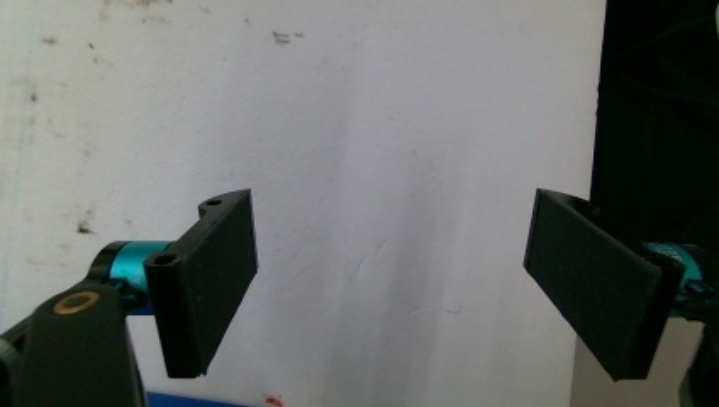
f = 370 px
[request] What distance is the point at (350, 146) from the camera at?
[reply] Roughly 18.8 cm
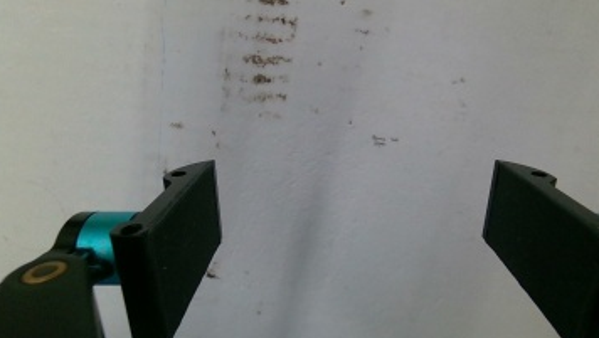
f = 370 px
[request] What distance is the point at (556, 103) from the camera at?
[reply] Roughly 21.0 cm
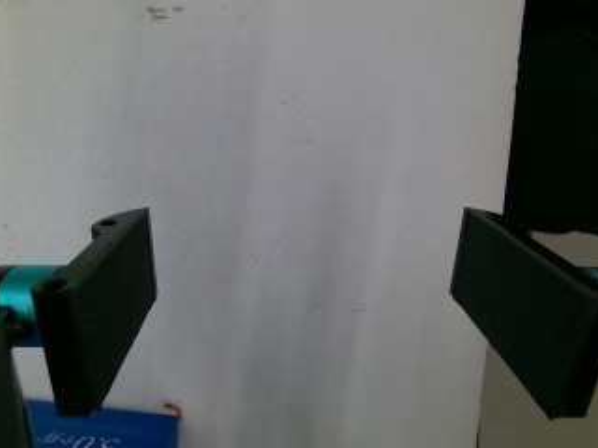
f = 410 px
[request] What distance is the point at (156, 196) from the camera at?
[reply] Roughly 18.7 cm
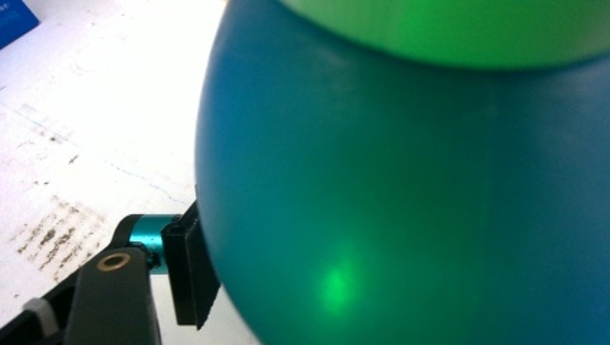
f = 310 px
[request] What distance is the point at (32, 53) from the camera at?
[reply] Roughly 30.3 cm
